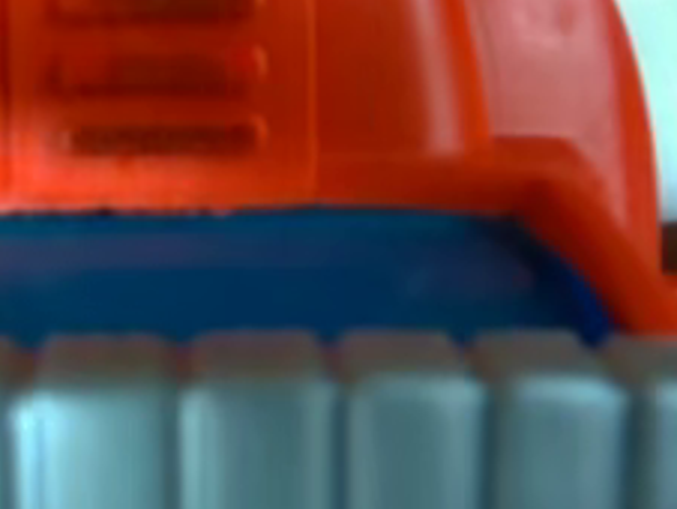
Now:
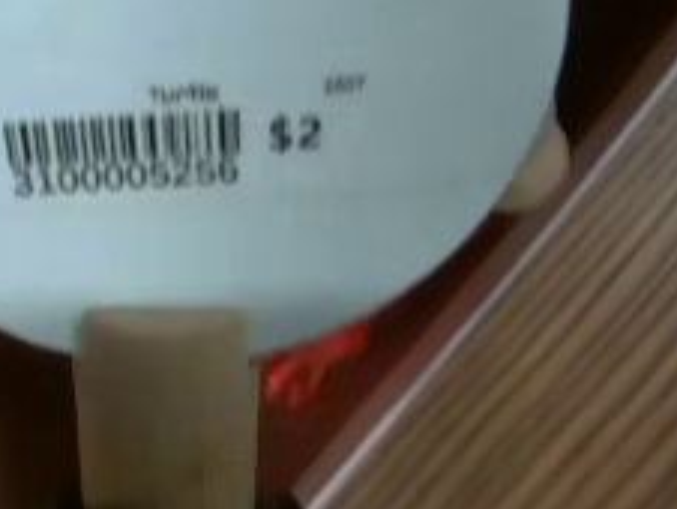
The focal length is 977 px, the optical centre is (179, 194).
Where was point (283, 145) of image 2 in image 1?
out of view
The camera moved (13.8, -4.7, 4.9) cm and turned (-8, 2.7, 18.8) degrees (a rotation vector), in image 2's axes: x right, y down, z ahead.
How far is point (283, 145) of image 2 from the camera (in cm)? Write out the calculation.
Same point in image 1: out of view, so can't triangulate
Depth by eye ≈ 7.3 cm
